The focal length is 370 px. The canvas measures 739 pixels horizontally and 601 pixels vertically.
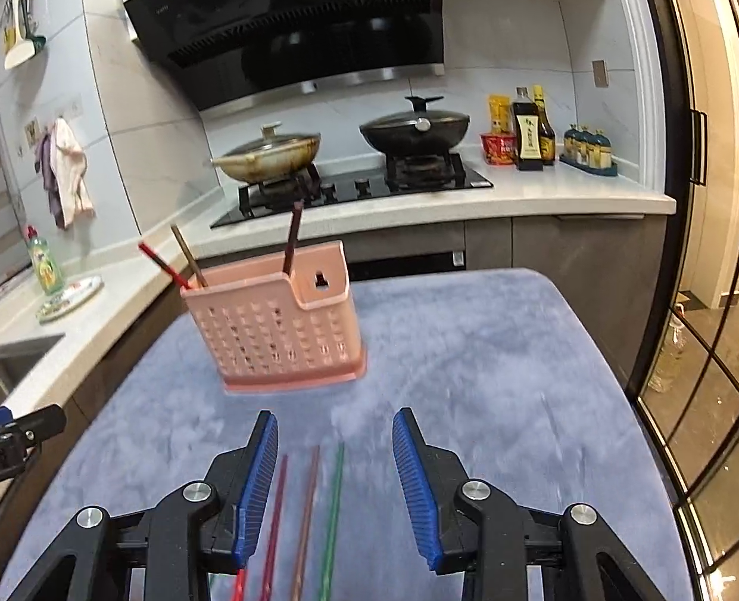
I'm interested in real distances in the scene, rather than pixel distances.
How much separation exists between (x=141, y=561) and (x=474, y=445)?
30.7 centimetres

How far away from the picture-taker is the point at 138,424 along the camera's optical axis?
15.77 inches

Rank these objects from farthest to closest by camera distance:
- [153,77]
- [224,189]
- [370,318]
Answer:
[224,189]
[153,77]
[370,318]

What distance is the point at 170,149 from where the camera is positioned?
995mm

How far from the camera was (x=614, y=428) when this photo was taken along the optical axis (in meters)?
0.289

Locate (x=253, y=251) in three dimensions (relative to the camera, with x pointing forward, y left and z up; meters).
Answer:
(0.865, 0.280, 0.123)

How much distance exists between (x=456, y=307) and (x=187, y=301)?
0.357m

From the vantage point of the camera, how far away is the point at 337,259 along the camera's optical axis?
40.6 centimetres

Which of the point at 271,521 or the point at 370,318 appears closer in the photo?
the point at 271,521

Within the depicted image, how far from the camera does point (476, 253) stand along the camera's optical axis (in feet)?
2.820

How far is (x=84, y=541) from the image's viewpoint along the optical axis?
0.046 metres

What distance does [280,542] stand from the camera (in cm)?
25.1

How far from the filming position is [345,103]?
120.4 cm

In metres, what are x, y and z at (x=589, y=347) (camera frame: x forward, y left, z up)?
(0.399, -0.275, -0.052)

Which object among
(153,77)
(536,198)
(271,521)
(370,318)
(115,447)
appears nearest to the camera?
(271,521)

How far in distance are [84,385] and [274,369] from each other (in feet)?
1.226

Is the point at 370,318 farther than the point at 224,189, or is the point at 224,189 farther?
the point at 224,189

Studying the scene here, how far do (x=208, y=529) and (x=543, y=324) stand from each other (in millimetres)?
474

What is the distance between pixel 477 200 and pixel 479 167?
396mm

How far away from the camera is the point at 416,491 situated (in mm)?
84

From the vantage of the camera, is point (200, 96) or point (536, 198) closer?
point (536, 198)

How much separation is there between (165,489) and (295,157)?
87.9 cm

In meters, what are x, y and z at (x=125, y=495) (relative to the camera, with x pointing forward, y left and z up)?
(0.297, 0.264, -0.211)
